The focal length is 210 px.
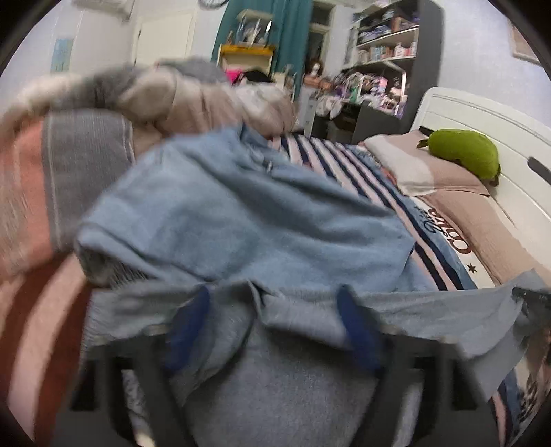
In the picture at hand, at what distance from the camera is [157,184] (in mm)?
202

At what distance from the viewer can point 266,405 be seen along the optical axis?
0.120 meters

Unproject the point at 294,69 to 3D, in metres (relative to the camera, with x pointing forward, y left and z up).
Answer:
(1.971, -0.253, 1.939)

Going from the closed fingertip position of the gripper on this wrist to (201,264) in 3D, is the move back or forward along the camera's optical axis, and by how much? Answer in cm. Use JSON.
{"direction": "forward", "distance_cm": 7.1}

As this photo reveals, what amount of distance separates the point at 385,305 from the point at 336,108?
5.316 ft

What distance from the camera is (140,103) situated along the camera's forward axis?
12.81 inches

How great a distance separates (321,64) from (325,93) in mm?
461

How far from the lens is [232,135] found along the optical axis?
268 millimetres

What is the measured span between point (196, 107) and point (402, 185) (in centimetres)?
67.5

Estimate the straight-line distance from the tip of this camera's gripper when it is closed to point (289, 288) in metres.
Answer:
0.104

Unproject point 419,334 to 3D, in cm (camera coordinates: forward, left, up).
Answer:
(19.4, -18.3, -12.8)

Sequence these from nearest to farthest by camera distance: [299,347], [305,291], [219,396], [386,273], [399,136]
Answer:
[219,396] → [299,347] → [305,291] → [386,273] → [399,136]

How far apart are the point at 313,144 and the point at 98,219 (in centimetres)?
95.1

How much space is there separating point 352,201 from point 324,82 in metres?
2.634

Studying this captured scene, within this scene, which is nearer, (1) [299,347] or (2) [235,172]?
(1) [299,347]

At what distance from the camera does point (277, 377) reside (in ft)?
0.459

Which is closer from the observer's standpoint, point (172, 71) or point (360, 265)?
point (360, 265)

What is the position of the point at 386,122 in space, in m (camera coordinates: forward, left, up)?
(1.099, -0.736, 0.712)

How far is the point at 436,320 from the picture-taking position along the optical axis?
0.206 m

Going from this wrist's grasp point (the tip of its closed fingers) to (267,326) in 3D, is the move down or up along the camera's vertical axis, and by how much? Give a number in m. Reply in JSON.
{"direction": "down", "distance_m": 0.045}

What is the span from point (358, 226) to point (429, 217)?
1.417 feet

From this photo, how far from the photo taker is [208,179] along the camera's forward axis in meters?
0.231

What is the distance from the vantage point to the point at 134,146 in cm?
35.3

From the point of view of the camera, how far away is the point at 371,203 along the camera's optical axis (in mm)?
287

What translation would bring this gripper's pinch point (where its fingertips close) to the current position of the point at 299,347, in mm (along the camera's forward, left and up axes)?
(28, -22, -62)

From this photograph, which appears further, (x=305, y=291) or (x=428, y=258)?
(x=428, y=258)

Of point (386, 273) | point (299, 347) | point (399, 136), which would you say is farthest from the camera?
point (399, 136)
